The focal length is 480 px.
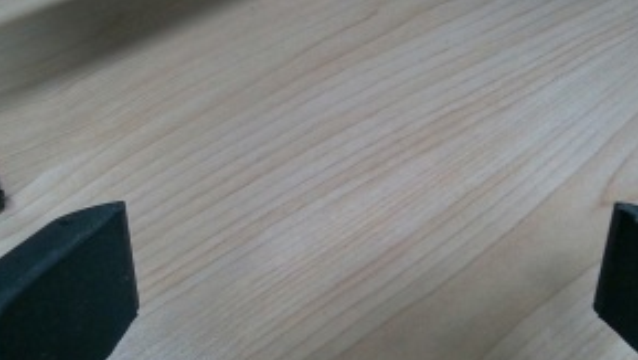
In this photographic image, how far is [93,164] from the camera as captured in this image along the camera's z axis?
110 millimetres

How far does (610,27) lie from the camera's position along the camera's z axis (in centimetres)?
12.7

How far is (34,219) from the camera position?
101 mm

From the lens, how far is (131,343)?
81mm

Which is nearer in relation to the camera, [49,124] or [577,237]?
[577,237]

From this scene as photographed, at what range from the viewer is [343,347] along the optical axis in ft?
0.255

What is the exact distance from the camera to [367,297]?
0.083 metres

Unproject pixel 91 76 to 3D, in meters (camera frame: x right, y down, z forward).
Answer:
(-0.063, -0.029, 0.133)

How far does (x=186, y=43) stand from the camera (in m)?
0.140

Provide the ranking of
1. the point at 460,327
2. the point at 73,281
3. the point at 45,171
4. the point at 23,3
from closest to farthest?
the point at 73,281 → the point at 460,327 → the point at 45,171 → the point at 23,3

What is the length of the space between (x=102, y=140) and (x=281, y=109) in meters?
0.044

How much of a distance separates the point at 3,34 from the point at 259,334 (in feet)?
0.448

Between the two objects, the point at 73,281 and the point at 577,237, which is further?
the point at 577,237

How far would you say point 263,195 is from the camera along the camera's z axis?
0.328 feet

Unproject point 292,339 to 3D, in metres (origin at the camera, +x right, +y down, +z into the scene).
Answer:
(-0.004, 0.027, 0.079)

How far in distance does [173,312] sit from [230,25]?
91mm

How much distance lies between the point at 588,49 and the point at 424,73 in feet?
0.137

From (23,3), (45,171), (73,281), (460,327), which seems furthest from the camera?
(23,3)

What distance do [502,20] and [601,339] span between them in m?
0.090

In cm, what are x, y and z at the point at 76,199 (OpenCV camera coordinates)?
(-5.3, 0.4, 10.4)

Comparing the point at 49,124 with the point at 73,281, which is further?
the point at 49,124

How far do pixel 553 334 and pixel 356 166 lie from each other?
4.9cm

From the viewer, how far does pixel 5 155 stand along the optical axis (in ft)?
0.377
